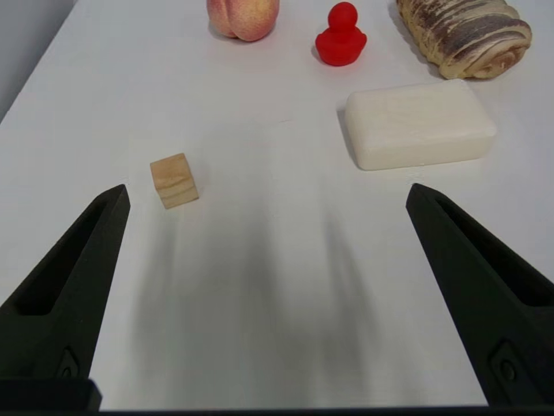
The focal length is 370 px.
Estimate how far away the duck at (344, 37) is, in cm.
32.6
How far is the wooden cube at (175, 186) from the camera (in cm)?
25.2
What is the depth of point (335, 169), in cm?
26.4
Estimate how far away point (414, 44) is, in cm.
35.0
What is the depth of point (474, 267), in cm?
8.7
